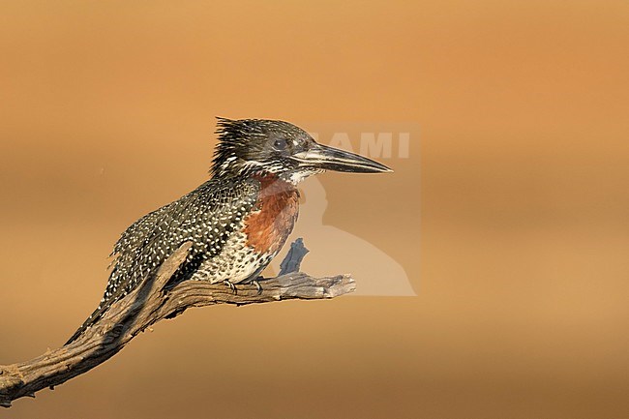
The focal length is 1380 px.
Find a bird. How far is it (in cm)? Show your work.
Pixel: (227, 210)
Opposite edges: (65, 344), (329, 146)
Apparent span = √((329 - 65)² + (344 - 146)²) = 330 px
Physical span ≈ 32.0 cm
Distance from the camera = focal length × physical span / apparent span = 1380 × 32.0 / 330 = 133.8 cm
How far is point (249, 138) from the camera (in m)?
1.340
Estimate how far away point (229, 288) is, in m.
1.330
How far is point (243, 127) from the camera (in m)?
1.354
